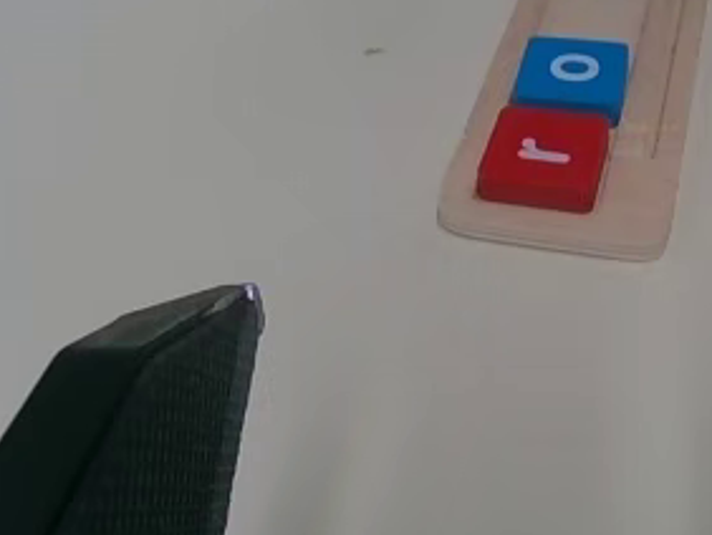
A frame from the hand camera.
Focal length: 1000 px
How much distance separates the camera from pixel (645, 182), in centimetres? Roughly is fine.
25 centimetres
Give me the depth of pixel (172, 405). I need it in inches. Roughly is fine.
3 inches
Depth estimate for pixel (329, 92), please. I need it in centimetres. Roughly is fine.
30 centimetres
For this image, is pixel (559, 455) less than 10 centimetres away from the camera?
nope
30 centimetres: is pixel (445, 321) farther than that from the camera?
nope
